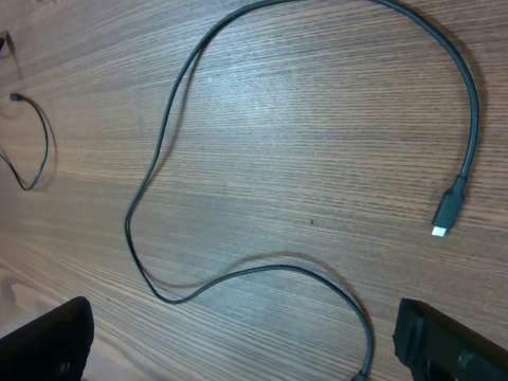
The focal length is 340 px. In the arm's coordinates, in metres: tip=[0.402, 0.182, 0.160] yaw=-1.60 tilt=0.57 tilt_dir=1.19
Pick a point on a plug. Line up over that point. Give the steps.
Plug: pixel (450, 205)
Where the gripper would land: (378, 190)
Error right in the picture ≈ 0.044 m
Error up in the picture ≈ -0.003 m
Picture right, in the arm's axes = (cos(yaw), sin(yaw)) = (cos(-1.60), sin(-1.60)) = (-0.029, -1.000)
Picture up, in the arm's axes = (-sin(yaw), cos(yaw)) = (1.000, -0.029)
Move = error right * picture right + error up * picture up = 0.044 * (-0.029, -1.000) + (-0.003) * (1.000, -0.029) = (-0.004, -0.044) m
Target = tip + move = (0.402, 0.182) + (-0.004, -0.044) = (0.398, 0.138) m
Length of the move = sqrt((-0.004)^2 + (-0.044)^2) = 0.044 m
Lined up before moving (within 0.02 m)? 0.044 >= 0.02, so no
